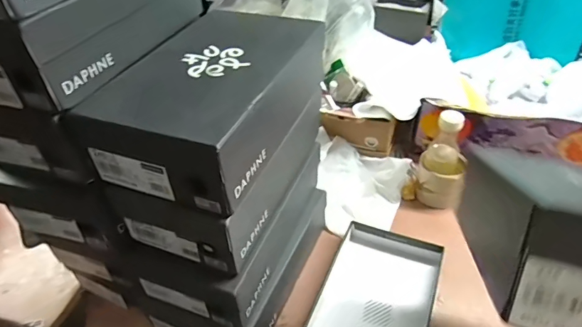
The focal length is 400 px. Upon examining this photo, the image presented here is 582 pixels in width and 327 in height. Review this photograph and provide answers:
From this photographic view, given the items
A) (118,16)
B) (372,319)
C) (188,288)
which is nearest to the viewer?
(118,16)

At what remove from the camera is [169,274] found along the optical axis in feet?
1.679

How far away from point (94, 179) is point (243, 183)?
0.181 m

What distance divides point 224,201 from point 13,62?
0.771ft

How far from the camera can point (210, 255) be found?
1.531 feet

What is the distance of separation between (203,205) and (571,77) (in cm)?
88.5

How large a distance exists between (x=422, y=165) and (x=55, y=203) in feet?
1.971

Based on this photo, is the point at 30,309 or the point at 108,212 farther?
the point at 30,309

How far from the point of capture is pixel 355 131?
0.854 m

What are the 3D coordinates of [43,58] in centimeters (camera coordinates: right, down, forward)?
(-22.8, -9.6, 36.9)

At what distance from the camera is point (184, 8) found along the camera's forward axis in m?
0.602

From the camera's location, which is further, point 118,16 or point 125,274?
point 125,274

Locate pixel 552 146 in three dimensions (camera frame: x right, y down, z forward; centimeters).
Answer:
(51.0, -3.3, 78.3)

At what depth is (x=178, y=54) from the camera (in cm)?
50.1

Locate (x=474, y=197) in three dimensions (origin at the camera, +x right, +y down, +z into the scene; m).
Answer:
(0.239, 0.045, 0.522)

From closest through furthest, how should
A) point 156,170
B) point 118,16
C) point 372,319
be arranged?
point 156,170 < point 118,16 < point 372,319

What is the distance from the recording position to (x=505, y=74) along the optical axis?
0.900 metres

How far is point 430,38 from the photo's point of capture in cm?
95.8

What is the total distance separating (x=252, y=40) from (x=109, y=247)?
1.042ft

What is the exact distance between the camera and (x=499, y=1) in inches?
35.00

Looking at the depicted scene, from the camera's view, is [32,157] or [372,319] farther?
[372,319]

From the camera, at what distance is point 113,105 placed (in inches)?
16.07

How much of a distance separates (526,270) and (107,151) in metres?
0.391
